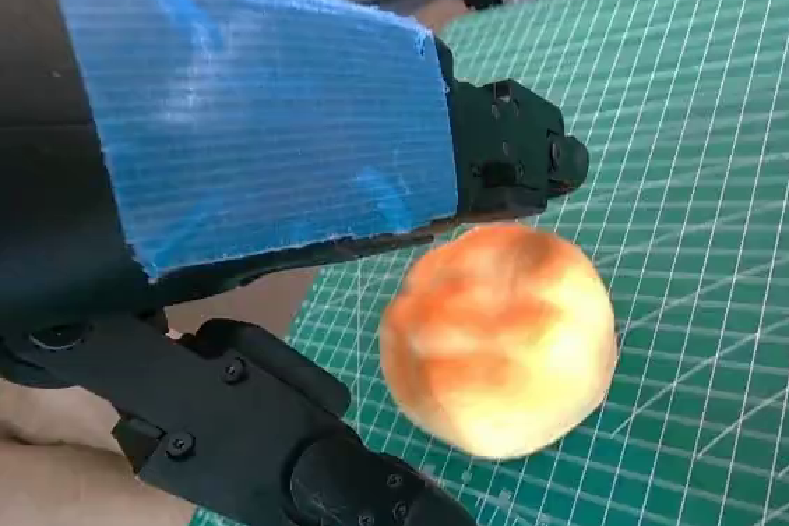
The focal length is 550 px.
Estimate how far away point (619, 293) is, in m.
0.187
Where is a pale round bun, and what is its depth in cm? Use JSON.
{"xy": [497, 343], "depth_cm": 14.9}
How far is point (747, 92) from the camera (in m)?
0.199
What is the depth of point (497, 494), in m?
0.175
